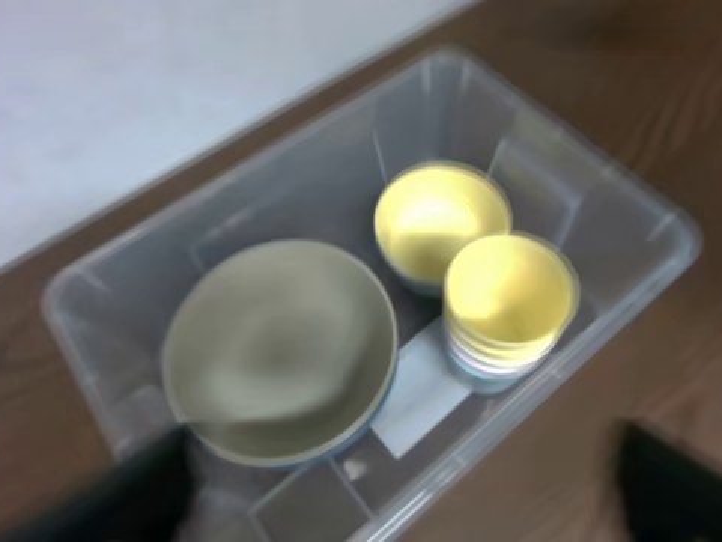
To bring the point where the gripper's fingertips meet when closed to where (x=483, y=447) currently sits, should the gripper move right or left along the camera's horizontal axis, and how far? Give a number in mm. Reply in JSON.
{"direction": "right", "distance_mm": 67}

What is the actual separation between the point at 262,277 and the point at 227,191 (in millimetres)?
71

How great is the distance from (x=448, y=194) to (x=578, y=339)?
0.201 metres

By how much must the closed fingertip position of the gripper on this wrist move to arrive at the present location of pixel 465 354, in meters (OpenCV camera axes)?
(0.063, 0.021, 0.223)

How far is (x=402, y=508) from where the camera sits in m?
0.275

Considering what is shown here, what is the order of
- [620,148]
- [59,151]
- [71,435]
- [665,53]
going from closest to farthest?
[71,435] → [59,151] → [620,148] → [665,53]

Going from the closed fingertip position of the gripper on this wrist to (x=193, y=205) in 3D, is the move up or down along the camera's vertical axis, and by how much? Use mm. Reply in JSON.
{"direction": "up", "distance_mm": 83}

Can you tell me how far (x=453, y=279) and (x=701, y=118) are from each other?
18.09 inches

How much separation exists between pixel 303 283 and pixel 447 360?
14.5 cm

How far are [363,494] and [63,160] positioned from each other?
0.410 m

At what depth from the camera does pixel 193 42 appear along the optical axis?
0.473 metres

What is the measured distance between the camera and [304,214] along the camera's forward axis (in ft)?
1.522

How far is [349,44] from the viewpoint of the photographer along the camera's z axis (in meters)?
0.598

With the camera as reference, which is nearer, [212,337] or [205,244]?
[212,337]

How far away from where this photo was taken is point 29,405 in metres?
0.452

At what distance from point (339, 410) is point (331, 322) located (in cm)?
8.4

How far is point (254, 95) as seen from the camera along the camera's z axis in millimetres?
564

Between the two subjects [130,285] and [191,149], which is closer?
[130,285]

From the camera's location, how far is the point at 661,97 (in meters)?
0.570

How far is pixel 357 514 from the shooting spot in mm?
383

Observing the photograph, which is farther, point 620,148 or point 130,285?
point 620,148

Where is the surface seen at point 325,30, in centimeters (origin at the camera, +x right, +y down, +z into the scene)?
(-4.0, -27.5, 56.1)

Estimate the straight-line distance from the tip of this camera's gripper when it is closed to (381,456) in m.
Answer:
0.329

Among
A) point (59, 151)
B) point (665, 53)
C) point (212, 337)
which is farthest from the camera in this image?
point (665, 53)

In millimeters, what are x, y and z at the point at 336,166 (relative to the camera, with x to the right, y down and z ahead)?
(-22, -94, 444)

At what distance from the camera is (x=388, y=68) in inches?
24.81

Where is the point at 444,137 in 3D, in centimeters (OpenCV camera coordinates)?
(8.5, -13.5, 49.2)
